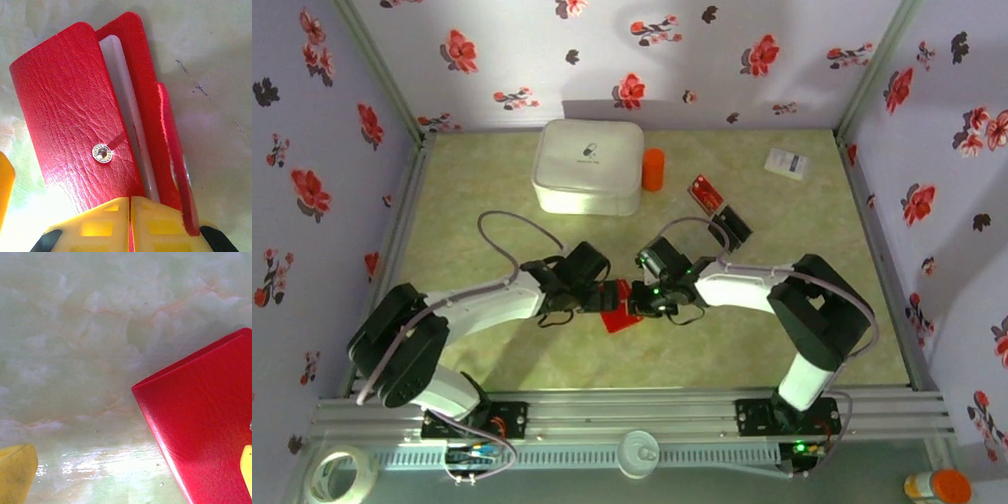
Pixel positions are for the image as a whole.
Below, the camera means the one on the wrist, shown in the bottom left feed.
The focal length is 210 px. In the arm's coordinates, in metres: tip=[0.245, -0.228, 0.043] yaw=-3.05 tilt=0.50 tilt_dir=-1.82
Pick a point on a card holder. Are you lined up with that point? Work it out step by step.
Card holder: pixel (209, 425)
Where the gripper would land: (129, 424)
Error right in the image ≈ 0.044 m
Error up in the image ≈ 0.002 m
Image right, in the arm's axes = (cos(yaw), sin(yaw)) = (cos(-3.05), sin(-3.05)) = (-0.996, -0.091)
Image up, in the arm's axes = (-sin(yaw), cos(yaw)) = (0.091, -0.996)
Move = error right × image right + error up × image up = 0.044 × (-0.996, -0.091) + 0.002 × (0.091, -0.996) = (-0.044, -0.006) m
Goal = tip + move = (0.245, -0.228) + (-0.044, -0.006) = (0.201, -0.234) m
Length of the move = √((-0.044)² + (-0.006)²) = 0.044 m
Lined up (within 0.02 m)? 0.044 ≥ 0.02, so no
